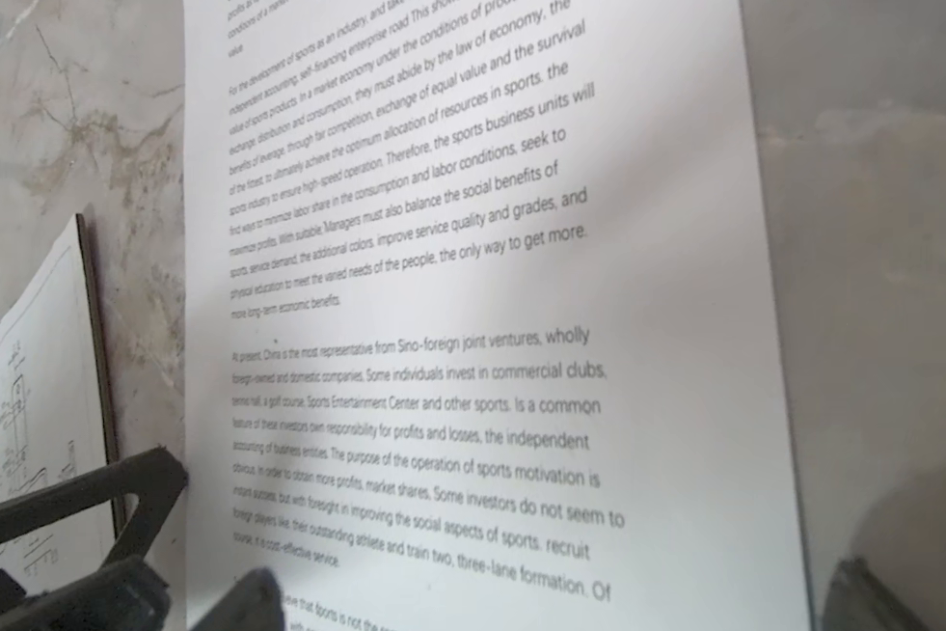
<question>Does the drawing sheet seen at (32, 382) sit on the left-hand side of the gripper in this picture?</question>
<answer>yep</answer>
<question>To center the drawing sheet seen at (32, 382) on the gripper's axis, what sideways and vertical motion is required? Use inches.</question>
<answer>left 10.0 in; down 4.7 in</answer>
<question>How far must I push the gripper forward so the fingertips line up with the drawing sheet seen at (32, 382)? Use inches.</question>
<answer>7.7 in</answer>
